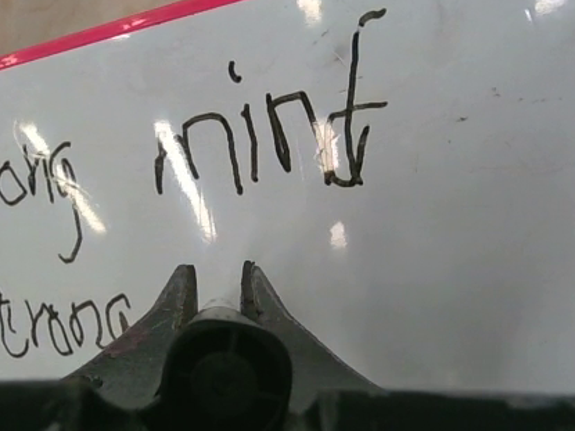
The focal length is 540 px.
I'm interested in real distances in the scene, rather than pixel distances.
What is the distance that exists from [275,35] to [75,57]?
9.0 cm

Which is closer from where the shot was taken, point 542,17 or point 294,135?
point 542,17

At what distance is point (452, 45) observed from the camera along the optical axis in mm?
168

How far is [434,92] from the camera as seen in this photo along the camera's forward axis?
0.173m

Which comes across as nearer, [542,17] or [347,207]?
[542,17]

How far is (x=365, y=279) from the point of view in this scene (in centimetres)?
19.6

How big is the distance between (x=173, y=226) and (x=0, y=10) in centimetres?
67.0

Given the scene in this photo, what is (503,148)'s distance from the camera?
0.170 metres

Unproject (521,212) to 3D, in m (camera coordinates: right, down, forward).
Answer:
(0.071, -0.001, 0.172)

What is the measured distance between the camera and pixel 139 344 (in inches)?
3.77

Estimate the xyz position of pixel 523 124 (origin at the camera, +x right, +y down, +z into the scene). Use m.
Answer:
(0.069, -0.027, 0.166)

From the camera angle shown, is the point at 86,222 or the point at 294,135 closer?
the point at 294,135

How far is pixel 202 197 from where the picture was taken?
0.688ft

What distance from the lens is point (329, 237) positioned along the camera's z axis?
19.8cm

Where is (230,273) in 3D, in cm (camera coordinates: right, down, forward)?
(-2.2, 2.3, 21.1)

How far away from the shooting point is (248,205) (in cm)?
20.5

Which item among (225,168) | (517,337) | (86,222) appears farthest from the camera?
(86,222)

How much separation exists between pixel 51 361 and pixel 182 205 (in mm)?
122

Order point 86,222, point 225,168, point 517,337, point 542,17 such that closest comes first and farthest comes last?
1. point 542,17
2. point 517,337
3. point 225,168
4. point 86,222

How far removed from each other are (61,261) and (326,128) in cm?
14.4

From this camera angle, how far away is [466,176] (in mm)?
175

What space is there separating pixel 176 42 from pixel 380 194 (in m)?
0.093

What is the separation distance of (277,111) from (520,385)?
0.120 m
